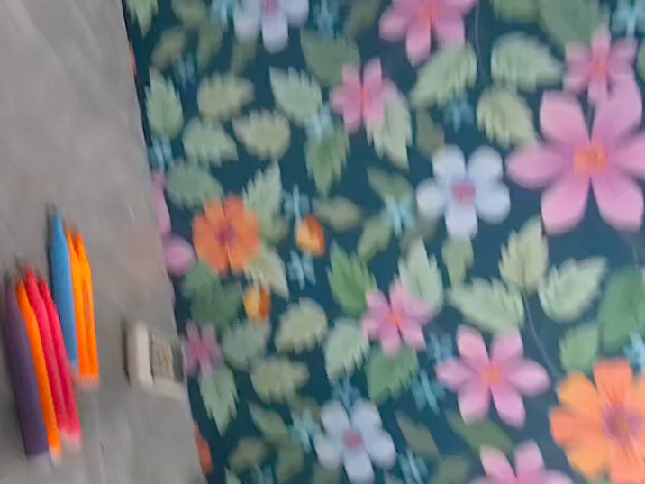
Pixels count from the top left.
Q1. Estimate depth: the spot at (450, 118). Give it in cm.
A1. 75.6cm

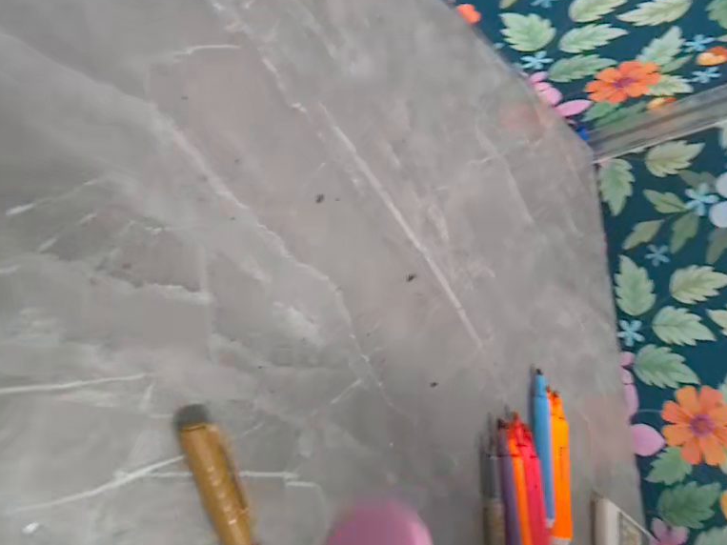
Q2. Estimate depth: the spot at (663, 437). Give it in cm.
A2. 80.2cm

